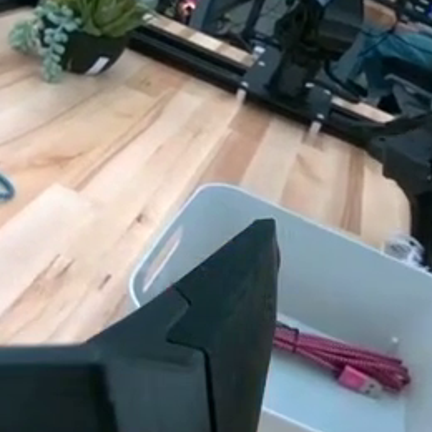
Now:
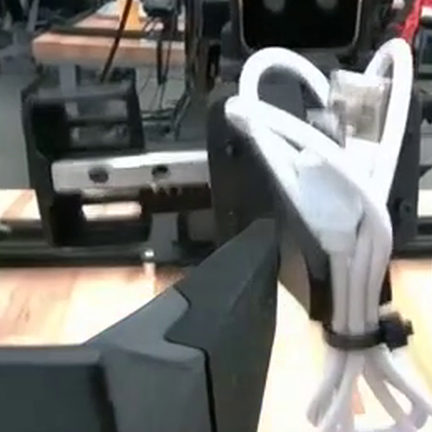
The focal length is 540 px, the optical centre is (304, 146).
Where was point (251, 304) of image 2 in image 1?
on the gripper
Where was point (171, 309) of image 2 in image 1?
on the gripper
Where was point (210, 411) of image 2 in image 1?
on the gripper
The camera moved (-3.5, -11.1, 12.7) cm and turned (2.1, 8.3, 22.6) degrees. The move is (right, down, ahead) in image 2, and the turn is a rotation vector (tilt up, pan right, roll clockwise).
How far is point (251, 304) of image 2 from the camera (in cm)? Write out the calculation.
Same point in image 1: it moves with the camera, so can't triangulate
Depth by eye ≈ 7.6 cm
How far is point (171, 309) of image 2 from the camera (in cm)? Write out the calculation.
Same point in image 1: it moves with the camera, so can't triangulate
Depth by eye ≈ 6.7 cm
